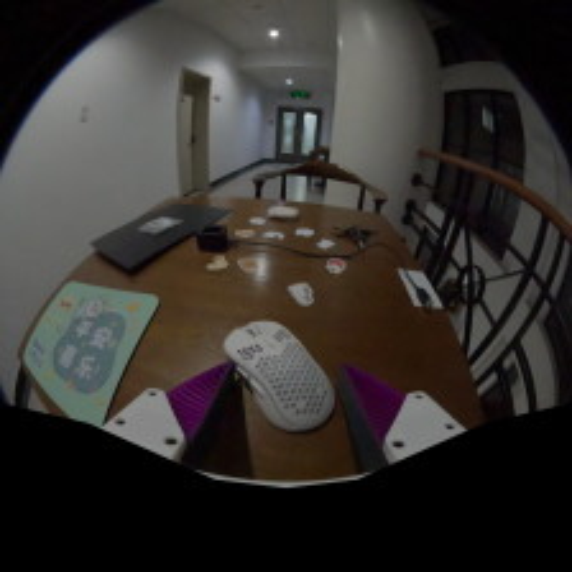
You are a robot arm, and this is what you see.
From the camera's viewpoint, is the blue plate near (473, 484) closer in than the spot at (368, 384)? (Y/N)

I don't see any blue plate in this image.

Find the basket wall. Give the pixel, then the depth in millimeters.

I can't see the basket wall here.

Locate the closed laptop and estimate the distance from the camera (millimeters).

(146, 238), 390 millimetres

